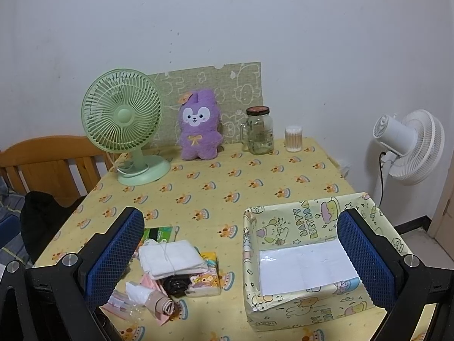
The actual length of the purple plush rabbit is close to 0.22 m.
Between the purple plush rabbit and the white cloth at [162, 260], the nearer to the camera turns out to be the white cloth.
To grasp the purple plush rabbit, the gripper must open about 0.12 m.
The distance between the camera and the green desk fan comes out to 0.51 m.
The distance of the purple plush rabbit at [200, 137] from the white cloth at [162, 260] is about 0.47 m.
